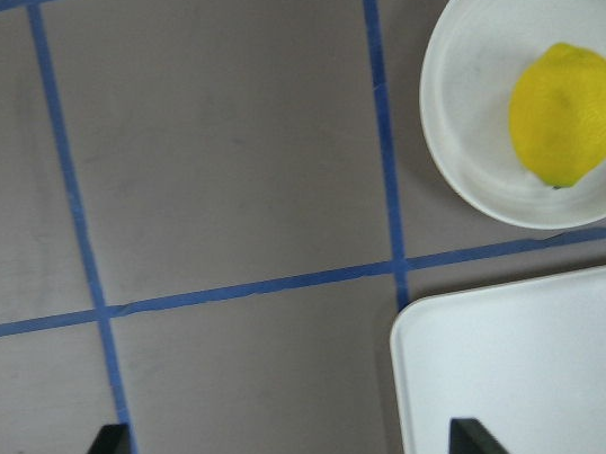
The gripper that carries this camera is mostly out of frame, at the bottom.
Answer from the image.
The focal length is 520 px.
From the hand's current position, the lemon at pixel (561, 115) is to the right.
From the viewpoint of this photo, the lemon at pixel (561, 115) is 330 millimeters away.
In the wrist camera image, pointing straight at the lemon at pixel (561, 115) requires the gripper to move up.
